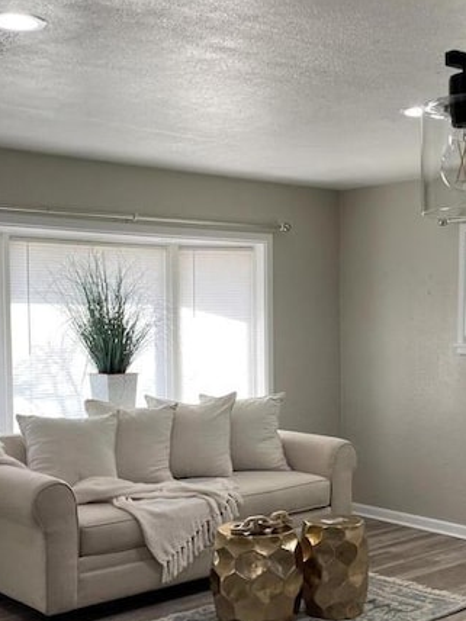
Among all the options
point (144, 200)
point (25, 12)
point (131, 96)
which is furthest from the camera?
point (144, 200)

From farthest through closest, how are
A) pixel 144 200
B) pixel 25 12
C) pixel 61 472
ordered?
pixel 144 200, pixel 61 472, pixel 25 12

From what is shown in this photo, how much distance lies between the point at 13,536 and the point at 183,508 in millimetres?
798

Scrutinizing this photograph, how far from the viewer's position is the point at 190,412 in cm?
540

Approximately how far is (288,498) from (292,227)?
2.04 m

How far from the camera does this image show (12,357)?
5.38 m

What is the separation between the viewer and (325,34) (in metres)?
3.05

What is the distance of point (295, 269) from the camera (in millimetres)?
6456

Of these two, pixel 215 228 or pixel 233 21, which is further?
pixel 215 228

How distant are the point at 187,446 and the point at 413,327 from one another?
182 cm

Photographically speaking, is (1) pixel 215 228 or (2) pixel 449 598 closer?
(2) pixel 449 598

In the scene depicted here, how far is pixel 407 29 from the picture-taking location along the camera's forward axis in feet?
9.78

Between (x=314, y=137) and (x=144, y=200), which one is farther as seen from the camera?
(x=144, y=200)

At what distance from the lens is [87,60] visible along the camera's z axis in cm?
337

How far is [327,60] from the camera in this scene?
11.0 ft

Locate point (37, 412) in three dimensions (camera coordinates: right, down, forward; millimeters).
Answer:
(-1108, 584, 5469)

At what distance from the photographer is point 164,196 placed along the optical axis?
19.0 ft

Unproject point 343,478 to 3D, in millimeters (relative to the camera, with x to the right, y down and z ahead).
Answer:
(647, 984, 5514)

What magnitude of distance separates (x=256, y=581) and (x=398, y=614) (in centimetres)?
77

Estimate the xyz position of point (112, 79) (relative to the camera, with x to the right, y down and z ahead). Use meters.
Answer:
(-0.45, -0.86, 3.64)

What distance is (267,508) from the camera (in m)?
5.05

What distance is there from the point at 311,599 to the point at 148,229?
2453 mm

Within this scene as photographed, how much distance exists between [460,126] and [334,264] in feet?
17.3
